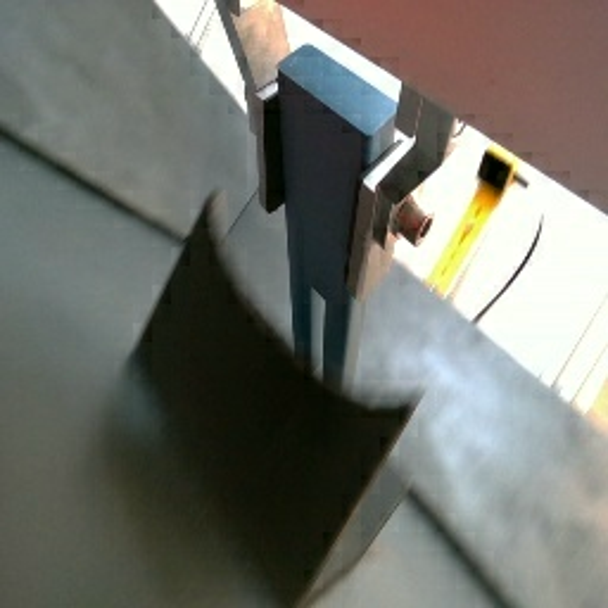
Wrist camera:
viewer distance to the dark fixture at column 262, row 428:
14.5 cm
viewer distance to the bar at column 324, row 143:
12.4 cm
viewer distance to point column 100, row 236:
28.3 cm
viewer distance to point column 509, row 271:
54.1 cm
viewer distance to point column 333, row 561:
15.9 cm
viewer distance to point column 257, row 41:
12.0 cm
